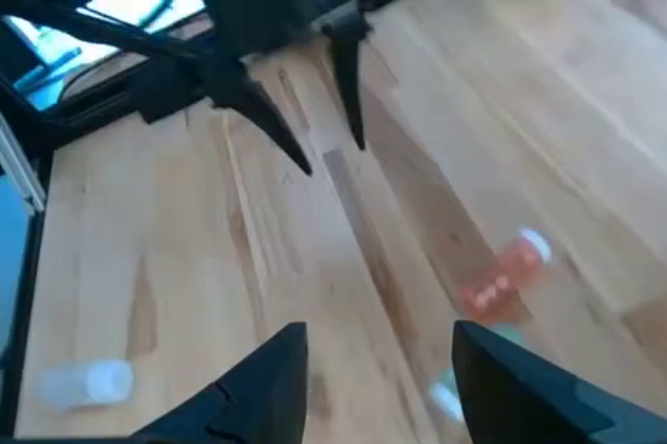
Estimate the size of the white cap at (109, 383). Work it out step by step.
Physical size ≈ 3.2 cm
Edge pixels: (109, 359), (109, 402)
Size in pixels = 402 − 359 = 43 px
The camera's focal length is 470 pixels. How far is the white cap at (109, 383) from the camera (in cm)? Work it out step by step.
Distance = focal length × physical size / size in pixels = 470 × 3.2 / 43 = 35.0 cm
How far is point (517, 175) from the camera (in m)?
0.36
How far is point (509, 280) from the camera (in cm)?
31.9
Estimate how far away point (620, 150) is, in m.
0.35
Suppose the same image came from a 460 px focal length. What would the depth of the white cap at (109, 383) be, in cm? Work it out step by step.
Distance = focal length × physical size / size in pixels = 460 × 3.2 / 43 = 34.2 cm
